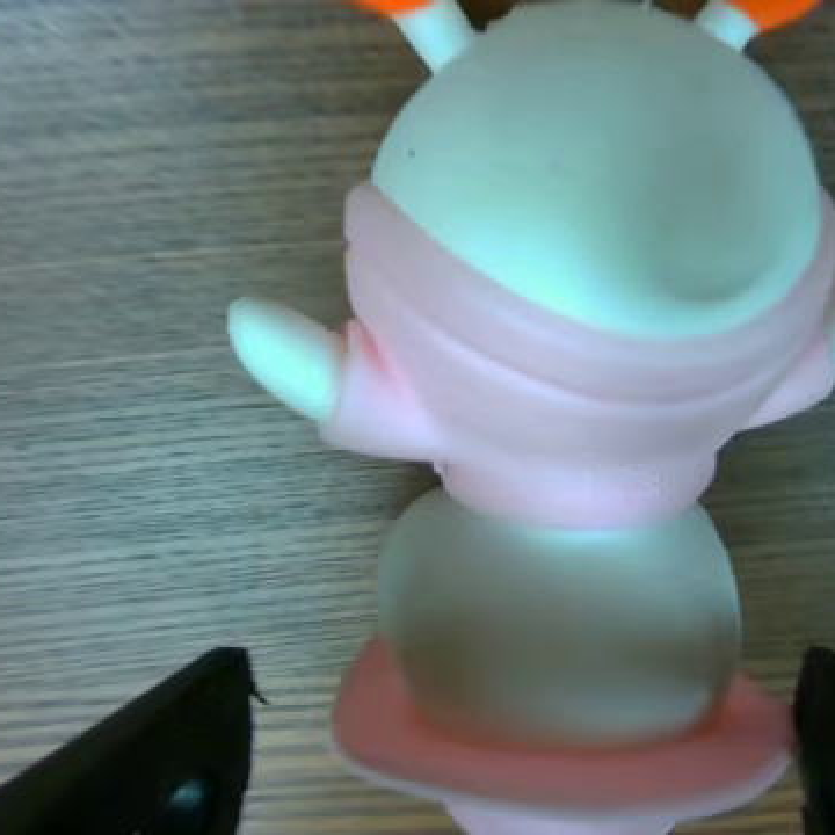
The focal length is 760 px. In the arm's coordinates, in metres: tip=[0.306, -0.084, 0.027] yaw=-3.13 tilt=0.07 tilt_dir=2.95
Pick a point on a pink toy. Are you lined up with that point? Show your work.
Pink toy: pixel (611, 314)
Going straight down, the gripper lands at: (520, 685)
Offset right in the image ~ 0.007 m
Offset up in the image ~ 0.052 m
Image right, in the arm's axes = (cos(yaw), sin(yaw)) = (cos(-3.13), sin(-3.13)) = (-1.000, -0.012)
Image up, in the arm's axes = (-sin(yaw), cos(yaw)) = (0.012, -1.000)
Move = offset right * image right + offset up * image up = 0.007 * (-1.000, -0.012) + 0.052 * (0.012, -1.000) = (-0.006, -0.052) m
New position = tip + move = (0.306, -0.084) + (-0.006, -0.052) = (0.300, -0.136) m
Distance to move = sqrt((-0.006)**2 + (-0.052)**2) = 0.052 m
Lined up (within 0.02 m)? 0.052 >= 0.02, so no
